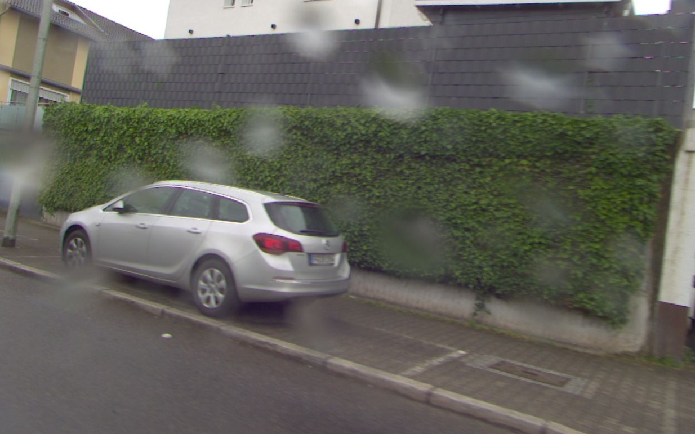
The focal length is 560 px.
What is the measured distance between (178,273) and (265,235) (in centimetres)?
133

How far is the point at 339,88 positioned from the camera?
10350 mm

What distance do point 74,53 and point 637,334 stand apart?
31.0 metres

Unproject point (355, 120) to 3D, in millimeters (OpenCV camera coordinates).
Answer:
(145, -1574, 9363)

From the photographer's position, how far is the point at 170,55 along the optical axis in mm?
13109

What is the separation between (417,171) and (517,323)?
2665 mm

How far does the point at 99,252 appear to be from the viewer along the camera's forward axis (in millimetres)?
7548

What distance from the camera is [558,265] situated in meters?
7.54

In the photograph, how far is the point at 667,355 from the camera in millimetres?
7100

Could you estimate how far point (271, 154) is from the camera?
10275 millimetres

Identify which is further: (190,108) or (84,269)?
(190,108)

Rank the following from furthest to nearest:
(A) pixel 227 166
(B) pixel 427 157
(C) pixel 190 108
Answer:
(C) pixel 190 108 → (A) pixel 227 166 → (B) pixel 427 157

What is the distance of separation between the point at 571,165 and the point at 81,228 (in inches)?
277

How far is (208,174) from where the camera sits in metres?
11.1

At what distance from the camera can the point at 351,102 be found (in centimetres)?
1005

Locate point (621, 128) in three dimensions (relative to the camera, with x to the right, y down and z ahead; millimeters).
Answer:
(3663, -1135, 7358)

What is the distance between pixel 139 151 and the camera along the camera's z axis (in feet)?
40.3

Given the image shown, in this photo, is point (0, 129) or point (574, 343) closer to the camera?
point (574, 343)

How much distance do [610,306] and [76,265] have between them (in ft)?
23.8

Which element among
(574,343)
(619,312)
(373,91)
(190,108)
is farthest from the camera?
(190,108)

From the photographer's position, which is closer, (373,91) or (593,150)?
(593,150)

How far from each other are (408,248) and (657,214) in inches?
138

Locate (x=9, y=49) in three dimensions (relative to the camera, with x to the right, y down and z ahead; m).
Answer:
(-16.55, -7.90, 27.37)
